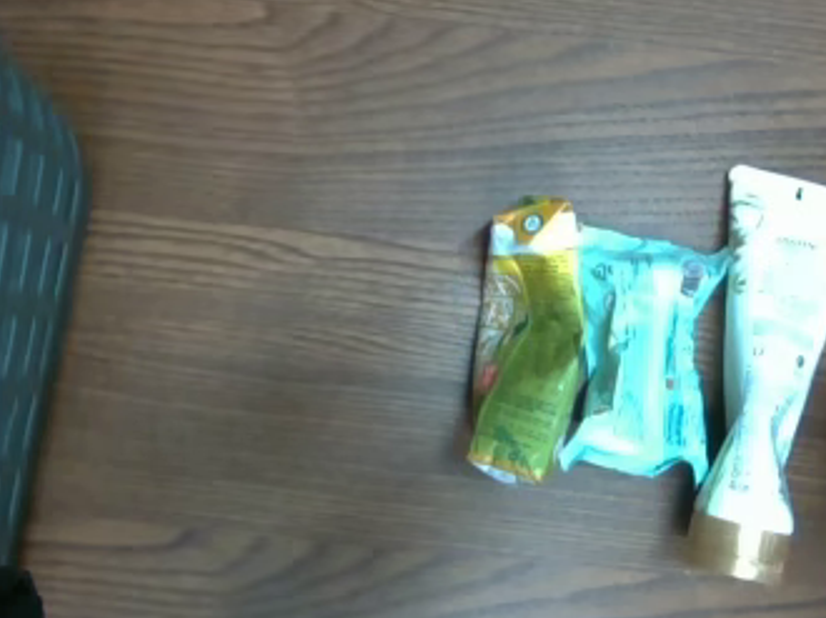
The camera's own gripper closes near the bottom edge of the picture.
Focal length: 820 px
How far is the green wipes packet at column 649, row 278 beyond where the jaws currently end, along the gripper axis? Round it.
30 centimeters
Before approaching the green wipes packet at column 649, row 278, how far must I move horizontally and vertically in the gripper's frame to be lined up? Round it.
Right by 10 centimeters; down by 8 centimeters
